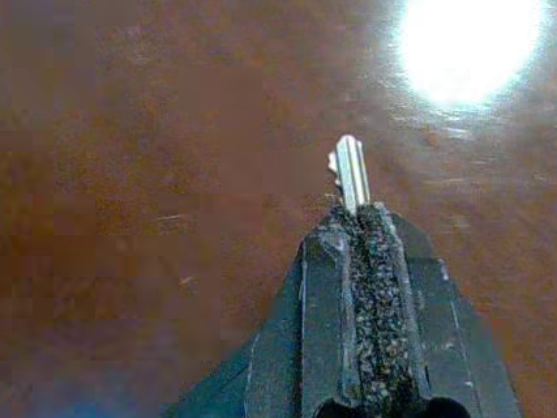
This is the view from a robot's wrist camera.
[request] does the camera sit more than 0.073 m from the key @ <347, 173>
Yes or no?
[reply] Yes
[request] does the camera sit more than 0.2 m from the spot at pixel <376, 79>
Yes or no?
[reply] No
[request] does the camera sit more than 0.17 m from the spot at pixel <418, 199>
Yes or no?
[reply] No
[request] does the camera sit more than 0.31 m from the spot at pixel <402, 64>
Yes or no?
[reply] No
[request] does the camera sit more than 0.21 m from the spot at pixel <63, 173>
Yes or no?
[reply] No
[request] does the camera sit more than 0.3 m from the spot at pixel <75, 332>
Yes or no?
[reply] No
